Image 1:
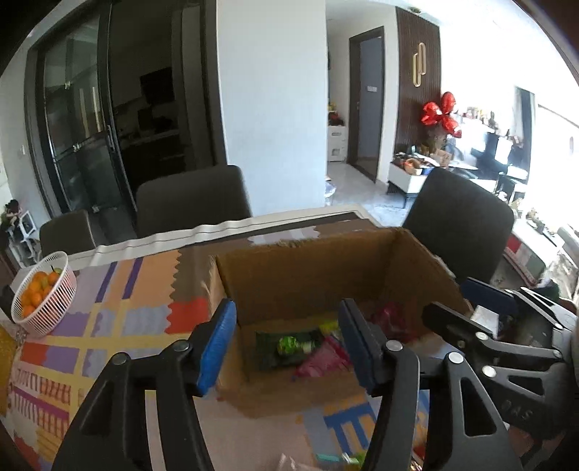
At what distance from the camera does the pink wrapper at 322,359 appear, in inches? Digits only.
10
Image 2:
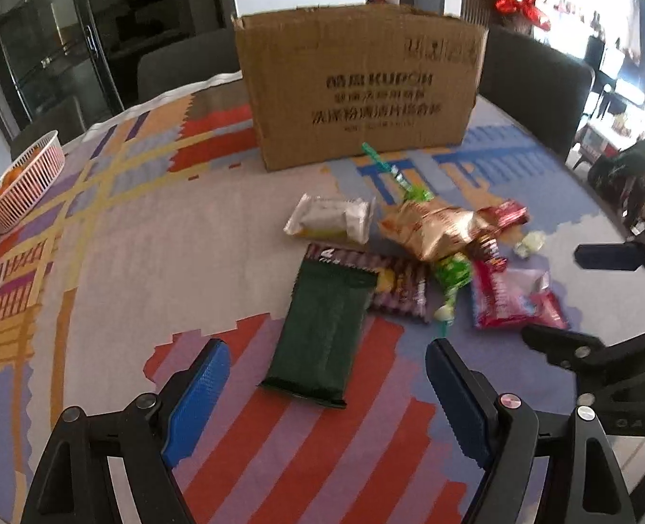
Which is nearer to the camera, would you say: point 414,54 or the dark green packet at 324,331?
dark green packet at 324,331
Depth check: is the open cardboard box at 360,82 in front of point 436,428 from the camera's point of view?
no
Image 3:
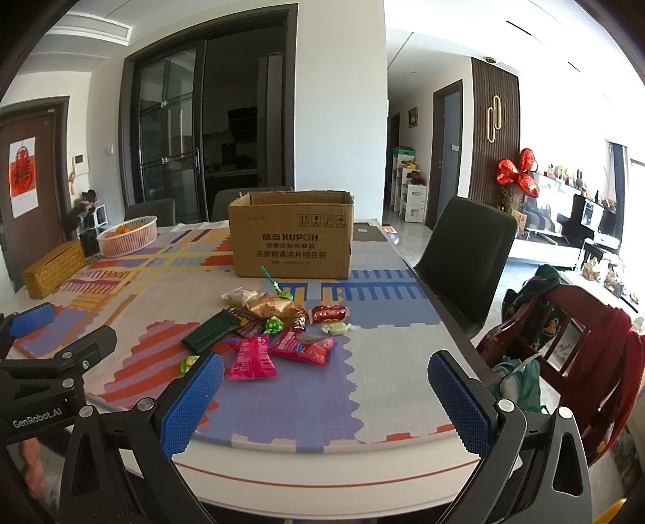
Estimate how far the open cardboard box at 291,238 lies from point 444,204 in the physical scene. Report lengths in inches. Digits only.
139
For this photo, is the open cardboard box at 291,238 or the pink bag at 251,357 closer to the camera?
pink bag
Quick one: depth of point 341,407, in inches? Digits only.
9
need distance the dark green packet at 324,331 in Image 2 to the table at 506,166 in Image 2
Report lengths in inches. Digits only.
11
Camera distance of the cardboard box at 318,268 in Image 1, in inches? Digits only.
10
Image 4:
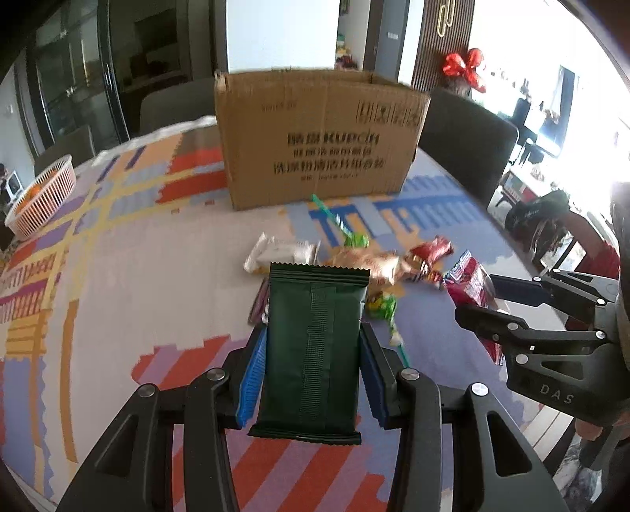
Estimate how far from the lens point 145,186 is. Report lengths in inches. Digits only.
13
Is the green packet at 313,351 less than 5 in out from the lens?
yes
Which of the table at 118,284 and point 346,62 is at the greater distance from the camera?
point 346,62
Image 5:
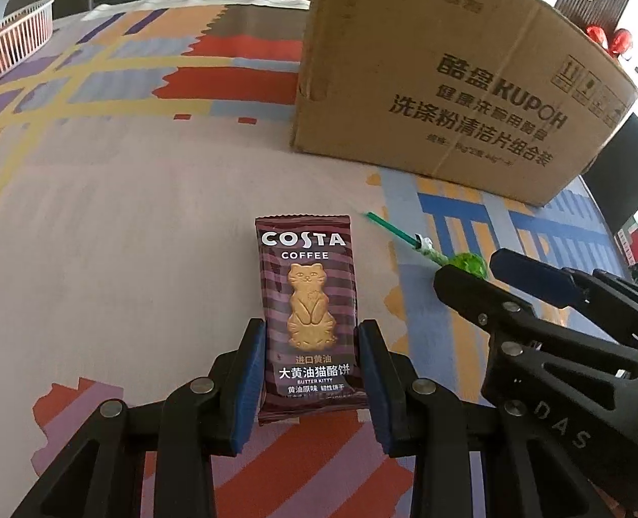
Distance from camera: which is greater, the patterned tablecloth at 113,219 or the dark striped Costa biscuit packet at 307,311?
patterned tablecloth
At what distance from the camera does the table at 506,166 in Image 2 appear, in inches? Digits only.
11
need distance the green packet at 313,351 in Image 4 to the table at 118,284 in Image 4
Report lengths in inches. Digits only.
9
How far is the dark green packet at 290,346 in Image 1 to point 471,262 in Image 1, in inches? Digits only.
24
